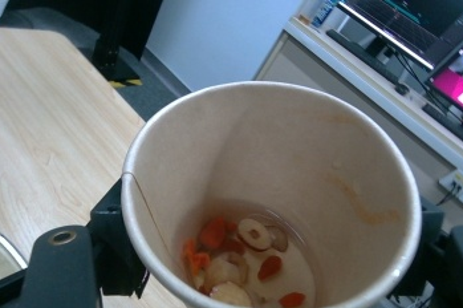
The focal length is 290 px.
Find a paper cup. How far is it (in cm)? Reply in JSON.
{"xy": [264, 144], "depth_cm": 12.0}
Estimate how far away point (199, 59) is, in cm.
162.3
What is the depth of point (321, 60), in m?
1.29
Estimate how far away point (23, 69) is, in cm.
46.5
